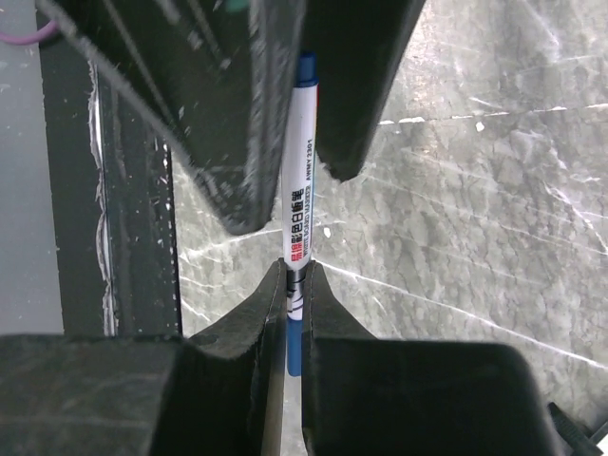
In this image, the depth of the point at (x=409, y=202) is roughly 0.294 m.
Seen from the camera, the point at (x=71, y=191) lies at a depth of 0.337 m.
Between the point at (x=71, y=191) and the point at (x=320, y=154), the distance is 0.306 m.
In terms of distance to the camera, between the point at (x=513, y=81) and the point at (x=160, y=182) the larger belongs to the point at (x=160, y=182).
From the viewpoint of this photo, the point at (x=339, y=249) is 0.304 m away.
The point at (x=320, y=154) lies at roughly 0.125 m from the camera.
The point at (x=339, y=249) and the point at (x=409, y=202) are 0.067 m apart.
